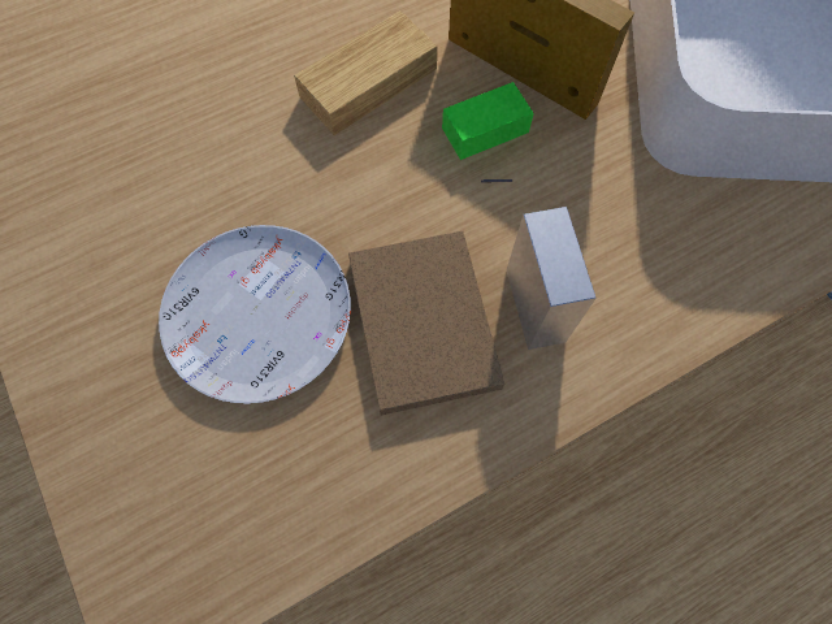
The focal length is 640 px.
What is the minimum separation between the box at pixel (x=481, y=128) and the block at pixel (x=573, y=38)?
about 3 centimeters

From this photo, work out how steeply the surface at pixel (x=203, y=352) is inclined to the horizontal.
about 0 degrees

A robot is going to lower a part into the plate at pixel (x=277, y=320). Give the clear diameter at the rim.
about 18 centimeters

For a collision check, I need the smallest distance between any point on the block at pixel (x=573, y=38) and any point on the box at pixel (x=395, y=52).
about 4 centimeters

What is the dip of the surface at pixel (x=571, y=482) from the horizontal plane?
about 0 degrees

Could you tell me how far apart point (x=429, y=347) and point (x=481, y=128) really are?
about 25 centimeters

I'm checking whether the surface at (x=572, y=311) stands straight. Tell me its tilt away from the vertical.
about 0 degrees

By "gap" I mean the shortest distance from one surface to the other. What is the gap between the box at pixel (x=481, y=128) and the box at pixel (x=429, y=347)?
about 10 centimeters

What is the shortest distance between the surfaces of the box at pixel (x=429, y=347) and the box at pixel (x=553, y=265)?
about 4 centimeters

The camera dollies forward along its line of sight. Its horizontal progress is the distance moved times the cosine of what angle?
about 69 degrees

